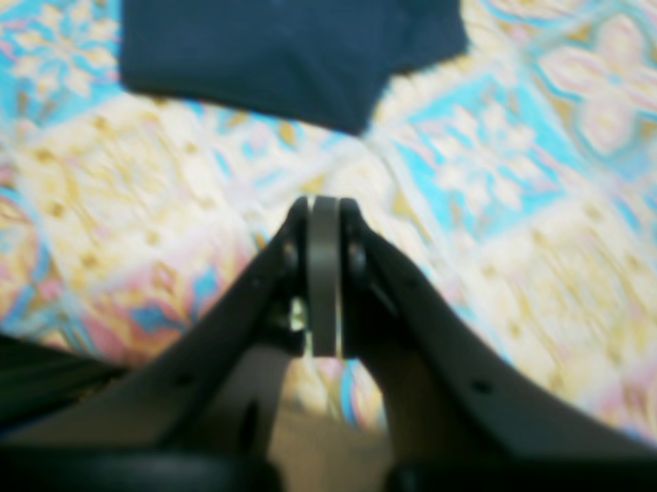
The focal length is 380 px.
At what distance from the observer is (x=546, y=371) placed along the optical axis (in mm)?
190

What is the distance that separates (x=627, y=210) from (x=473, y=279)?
95 mm

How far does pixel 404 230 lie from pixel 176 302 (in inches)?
4.85

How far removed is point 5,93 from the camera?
0.677 feet

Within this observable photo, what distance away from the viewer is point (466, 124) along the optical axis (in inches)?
8.24

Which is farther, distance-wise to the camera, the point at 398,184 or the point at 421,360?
the point at 398,184

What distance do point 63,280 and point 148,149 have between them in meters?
0.08

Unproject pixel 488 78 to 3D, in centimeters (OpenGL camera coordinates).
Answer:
(9.1, 9.6, -21.4)

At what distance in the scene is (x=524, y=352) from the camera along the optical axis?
0.627 feet

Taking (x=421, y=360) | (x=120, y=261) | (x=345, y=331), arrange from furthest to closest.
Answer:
(x=120, y=261) > (x=345, y=331) > (x=421, y=360)

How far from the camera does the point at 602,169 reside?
206 millimetres

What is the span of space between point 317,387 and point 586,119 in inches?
8.25

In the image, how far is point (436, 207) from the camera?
0.662 ft

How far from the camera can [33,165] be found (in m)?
0.20

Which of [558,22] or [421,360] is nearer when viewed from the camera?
[421,360]

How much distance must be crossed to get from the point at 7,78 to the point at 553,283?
1.047ft

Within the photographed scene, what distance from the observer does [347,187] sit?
0.20 metres

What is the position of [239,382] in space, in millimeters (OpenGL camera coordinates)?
(-15, -23, -64)

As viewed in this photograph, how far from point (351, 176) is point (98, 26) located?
0.556ft

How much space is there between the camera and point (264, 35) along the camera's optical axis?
0.701 feet

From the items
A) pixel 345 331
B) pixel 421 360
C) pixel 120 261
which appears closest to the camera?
pixel 421 360

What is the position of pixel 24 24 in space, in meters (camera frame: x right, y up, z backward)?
(-0.175, 0.128, -0.213)

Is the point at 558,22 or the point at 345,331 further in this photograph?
the point at 558,22
